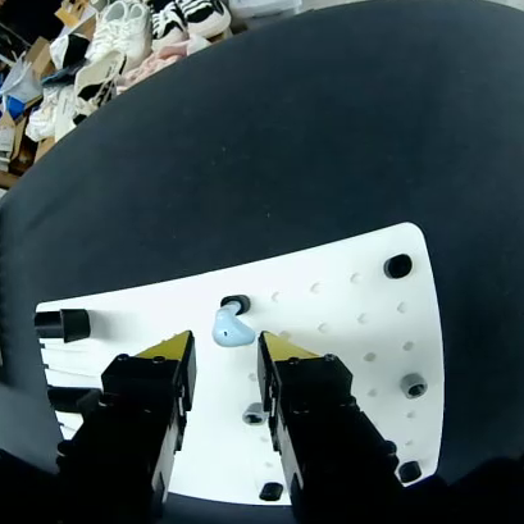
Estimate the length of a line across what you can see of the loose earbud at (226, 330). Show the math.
Actual span ~ 1.4 cm
Edge pixels: (212, 339), (242, 321)
Apparent span = sqrt((242 - 212)**2 + (339 - 321)**2) = 35 px
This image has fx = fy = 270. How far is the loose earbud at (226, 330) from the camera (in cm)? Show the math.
Depth = focal length * actual span / apparent span = 270 * 1.4 / 35 = 10.8 cm
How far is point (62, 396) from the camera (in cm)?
14.2
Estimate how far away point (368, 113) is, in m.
0.136
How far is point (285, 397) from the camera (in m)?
0.068
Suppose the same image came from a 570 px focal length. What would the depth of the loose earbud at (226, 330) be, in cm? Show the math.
Depth = focal length * actual span / apparent span = 570 * 1.4 / 35 = 22.8 cm
